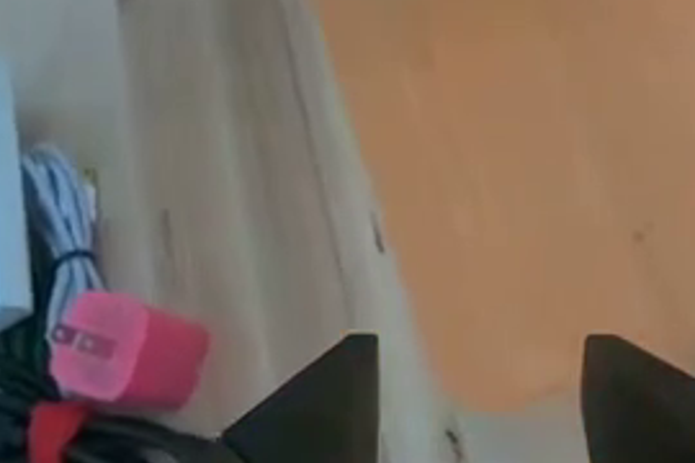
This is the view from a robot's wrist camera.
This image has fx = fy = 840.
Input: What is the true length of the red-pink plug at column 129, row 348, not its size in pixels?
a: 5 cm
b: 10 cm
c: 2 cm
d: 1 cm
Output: a
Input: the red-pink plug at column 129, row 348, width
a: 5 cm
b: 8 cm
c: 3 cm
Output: c
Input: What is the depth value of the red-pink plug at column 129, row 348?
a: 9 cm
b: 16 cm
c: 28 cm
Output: c
